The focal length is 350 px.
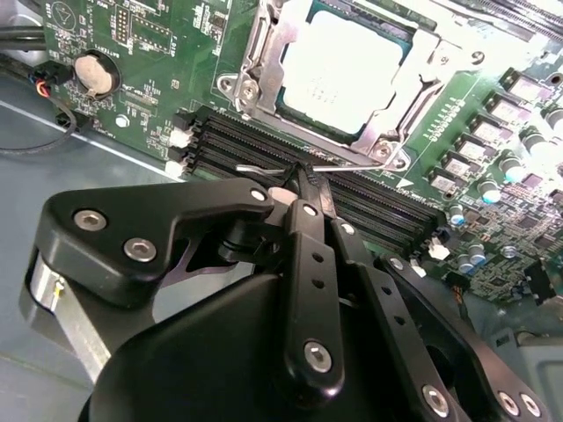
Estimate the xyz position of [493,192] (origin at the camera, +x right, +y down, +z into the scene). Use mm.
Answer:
(102, -7, 165)

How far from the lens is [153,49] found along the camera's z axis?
0.168 metres

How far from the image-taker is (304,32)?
0.463 feet

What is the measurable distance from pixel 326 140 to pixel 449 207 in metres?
0.077

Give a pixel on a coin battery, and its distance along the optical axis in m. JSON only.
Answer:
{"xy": [95, 76], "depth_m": 0.178}

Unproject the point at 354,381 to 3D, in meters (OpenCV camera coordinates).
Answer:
(0.015, 0.036, 0.072)

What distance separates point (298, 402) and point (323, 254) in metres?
0.044

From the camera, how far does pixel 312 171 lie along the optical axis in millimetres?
162

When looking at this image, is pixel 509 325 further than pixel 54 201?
Yes

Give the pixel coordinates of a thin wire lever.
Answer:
(264, 171)

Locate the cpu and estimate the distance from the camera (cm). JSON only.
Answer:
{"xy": [341, 68], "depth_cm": 14.6}

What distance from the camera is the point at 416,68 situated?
0.464ft

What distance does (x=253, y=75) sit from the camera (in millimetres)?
161

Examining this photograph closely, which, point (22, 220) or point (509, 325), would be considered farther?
point (509, 325)

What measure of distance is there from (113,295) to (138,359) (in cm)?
1.8

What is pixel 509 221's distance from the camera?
184 mm

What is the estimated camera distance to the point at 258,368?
0.066 metres

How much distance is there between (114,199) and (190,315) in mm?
34

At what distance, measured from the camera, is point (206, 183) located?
0.355 feet

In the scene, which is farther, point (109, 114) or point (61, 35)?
point (109, 114)
